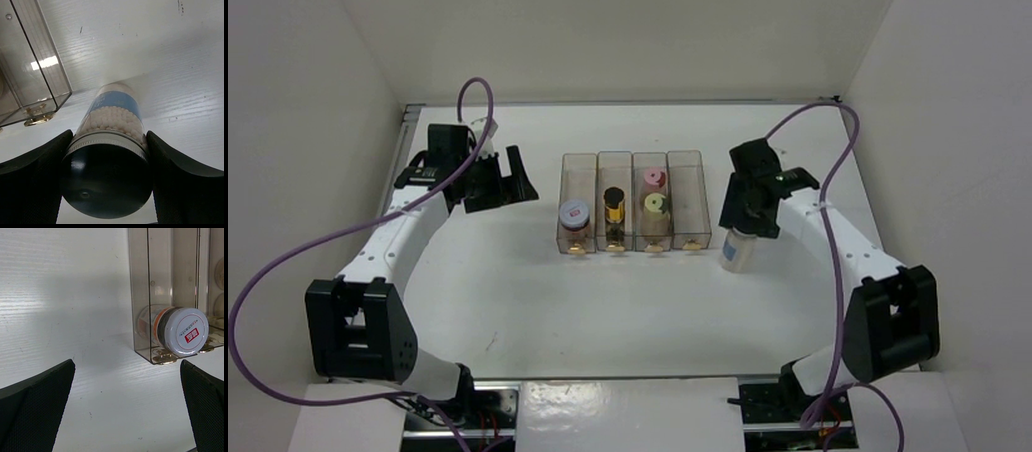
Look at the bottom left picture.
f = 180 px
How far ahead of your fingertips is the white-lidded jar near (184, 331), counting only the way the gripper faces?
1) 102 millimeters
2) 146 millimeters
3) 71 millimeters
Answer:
3)
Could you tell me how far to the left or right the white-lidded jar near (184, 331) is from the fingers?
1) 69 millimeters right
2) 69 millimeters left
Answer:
1)
